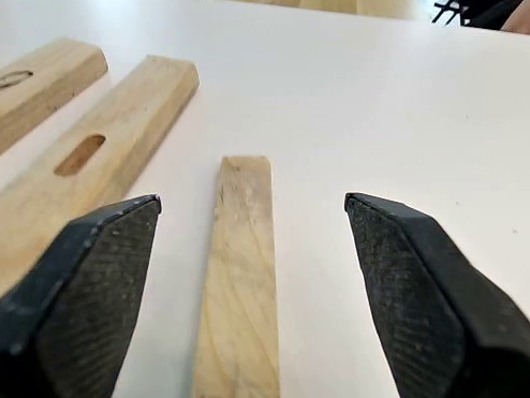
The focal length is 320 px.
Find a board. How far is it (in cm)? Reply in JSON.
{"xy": [237, 367], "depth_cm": 10.1}
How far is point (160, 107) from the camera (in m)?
0.191
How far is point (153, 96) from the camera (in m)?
0.198
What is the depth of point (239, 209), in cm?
14.7
